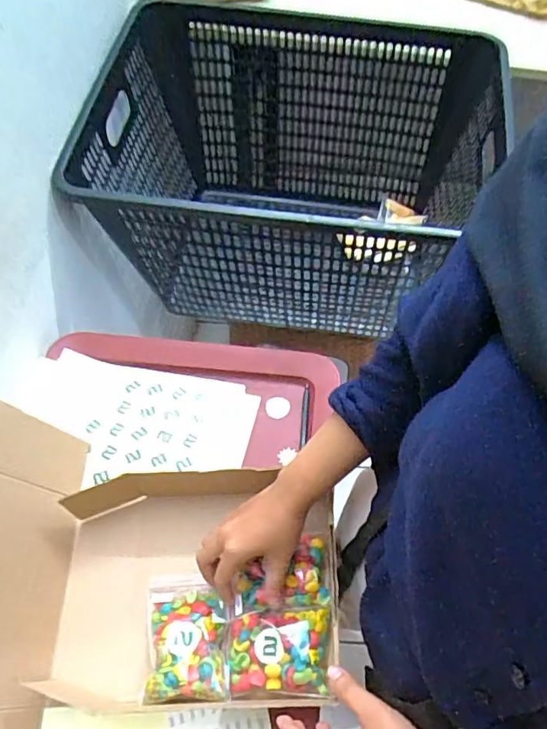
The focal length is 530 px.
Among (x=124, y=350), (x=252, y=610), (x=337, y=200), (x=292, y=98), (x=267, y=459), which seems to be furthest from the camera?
(x=337, y=200)

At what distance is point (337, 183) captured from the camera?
3.602ft

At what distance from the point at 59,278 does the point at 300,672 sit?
0.626 metres

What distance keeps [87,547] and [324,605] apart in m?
0.269

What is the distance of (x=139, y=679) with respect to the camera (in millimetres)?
514

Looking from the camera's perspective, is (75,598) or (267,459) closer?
(75,598)

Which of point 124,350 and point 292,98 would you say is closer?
point 124,350

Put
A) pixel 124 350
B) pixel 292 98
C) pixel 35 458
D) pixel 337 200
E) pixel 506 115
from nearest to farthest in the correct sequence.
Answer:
pixel 35 458 < pixel 124 350 < pixel 506 115 < pixel 292 98 < pixel 337 200

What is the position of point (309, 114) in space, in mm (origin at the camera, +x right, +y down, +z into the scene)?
(68, -453, 1006)

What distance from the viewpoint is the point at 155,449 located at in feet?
2.082

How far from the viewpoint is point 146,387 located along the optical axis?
26.91 inches

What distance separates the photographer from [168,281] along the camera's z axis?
0.850 metres

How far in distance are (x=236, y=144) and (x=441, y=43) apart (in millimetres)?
397

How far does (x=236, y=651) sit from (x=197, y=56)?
909mm

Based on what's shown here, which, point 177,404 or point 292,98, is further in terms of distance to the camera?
point 292,98

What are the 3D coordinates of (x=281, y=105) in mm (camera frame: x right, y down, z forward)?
(17, -468, 1008)

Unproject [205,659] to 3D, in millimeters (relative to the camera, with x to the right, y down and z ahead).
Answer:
(-64, 277, 481)

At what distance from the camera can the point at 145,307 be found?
0.999 m

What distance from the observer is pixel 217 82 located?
3.196 ft

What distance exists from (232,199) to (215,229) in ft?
1.517

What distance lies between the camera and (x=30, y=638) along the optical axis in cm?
50.4

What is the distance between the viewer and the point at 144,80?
3.002 ft

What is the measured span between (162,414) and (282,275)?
0.258m
